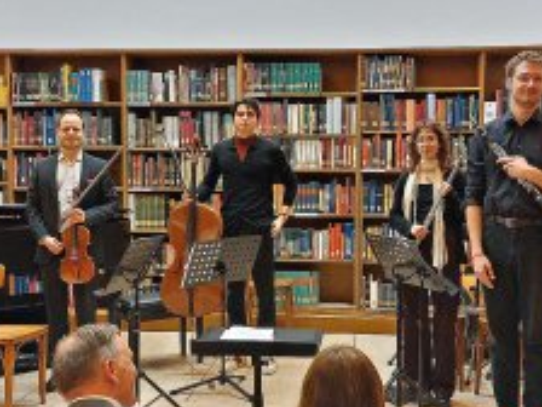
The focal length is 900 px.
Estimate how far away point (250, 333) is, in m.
3.469
